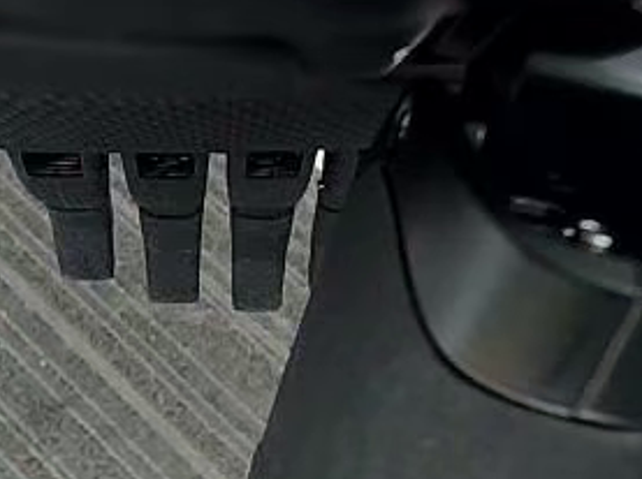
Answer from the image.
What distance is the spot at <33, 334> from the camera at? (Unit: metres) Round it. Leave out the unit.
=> 0.54
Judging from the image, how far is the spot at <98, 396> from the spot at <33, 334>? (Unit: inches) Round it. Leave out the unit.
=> 3
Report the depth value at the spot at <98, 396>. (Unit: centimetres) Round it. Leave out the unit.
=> 53
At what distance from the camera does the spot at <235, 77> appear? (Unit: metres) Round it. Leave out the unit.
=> 0.07
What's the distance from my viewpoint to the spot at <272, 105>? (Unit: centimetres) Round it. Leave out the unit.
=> 7
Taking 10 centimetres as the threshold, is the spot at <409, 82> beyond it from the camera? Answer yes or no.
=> No
